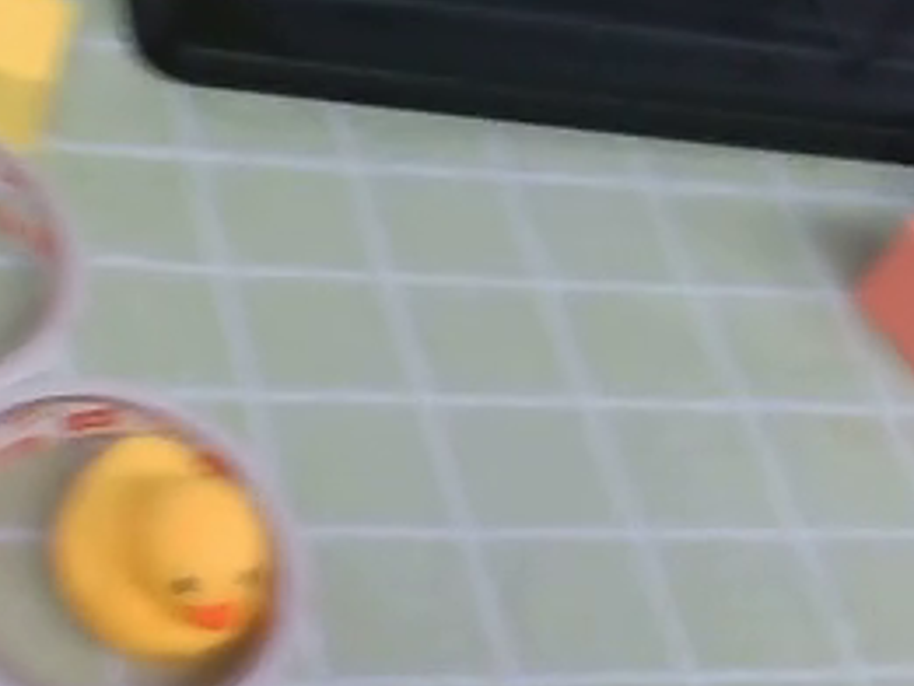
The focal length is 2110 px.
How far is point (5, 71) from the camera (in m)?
0.535
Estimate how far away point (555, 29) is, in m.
0.625
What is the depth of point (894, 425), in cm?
60.6
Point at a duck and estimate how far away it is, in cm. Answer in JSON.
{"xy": [162, 551], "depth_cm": 45.2}
